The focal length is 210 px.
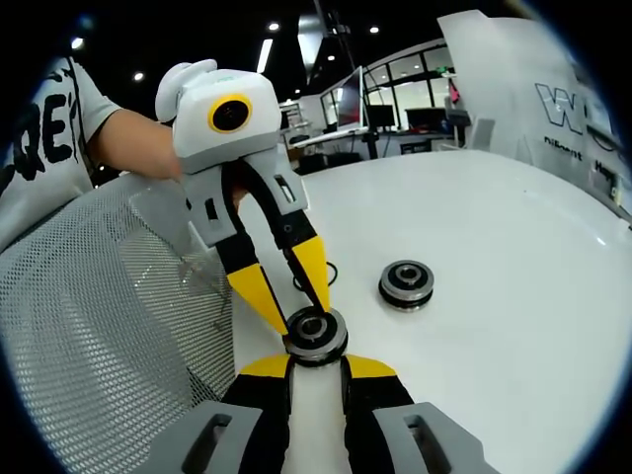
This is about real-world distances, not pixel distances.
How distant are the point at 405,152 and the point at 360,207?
1918 mm

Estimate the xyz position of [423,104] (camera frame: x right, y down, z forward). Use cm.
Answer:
(178.2, -252.0, 255.7)

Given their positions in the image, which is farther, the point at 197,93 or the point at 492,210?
the point at 492,210

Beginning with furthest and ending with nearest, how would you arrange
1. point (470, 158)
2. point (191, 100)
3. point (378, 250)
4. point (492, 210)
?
point (470, 158) > point (492, 210) > point (378, 250) > point (191, 100)

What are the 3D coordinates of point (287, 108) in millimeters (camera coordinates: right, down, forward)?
(-679, -3238, 3850)

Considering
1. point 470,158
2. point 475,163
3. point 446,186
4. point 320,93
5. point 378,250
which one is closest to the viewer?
point 378,250

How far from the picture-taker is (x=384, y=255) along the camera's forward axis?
205mm

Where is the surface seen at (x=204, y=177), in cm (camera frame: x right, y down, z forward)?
(-8.0, -5.3, 12.6)

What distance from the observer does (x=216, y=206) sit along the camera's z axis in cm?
12.4

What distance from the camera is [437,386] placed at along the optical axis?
8.9 cm

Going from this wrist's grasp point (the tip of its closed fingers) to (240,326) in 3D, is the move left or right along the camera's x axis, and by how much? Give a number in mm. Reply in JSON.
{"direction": "left", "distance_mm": 70}

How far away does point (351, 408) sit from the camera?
0.061m

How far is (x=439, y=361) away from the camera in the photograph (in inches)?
4.01

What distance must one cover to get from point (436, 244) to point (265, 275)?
0.181 meters

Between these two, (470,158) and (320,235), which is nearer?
(320,235)

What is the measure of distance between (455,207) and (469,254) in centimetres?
12.6

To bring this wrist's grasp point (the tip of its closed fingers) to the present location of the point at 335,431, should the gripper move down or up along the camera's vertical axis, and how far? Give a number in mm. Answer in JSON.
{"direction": "down", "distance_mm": 35}

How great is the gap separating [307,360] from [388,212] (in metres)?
0.237

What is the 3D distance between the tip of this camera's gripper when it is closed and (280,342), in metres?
0.036

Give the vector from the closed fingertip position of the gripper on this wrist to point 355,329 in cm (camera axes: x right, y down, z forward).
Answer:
(2.3, -0.7, 1.5)

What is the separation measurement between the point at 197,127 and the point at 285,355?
5.54 inches

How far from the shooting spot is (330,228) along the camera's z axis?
0.904ft

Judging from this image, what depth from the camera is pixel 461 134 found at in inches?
65.84

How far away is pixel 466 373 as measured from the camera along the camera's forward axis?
0.289ft

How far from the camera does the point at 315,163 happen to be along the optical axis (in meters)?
2.814

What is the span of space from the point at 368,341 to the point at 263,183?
131 mm

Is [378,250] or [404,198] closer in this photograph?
[378,250]
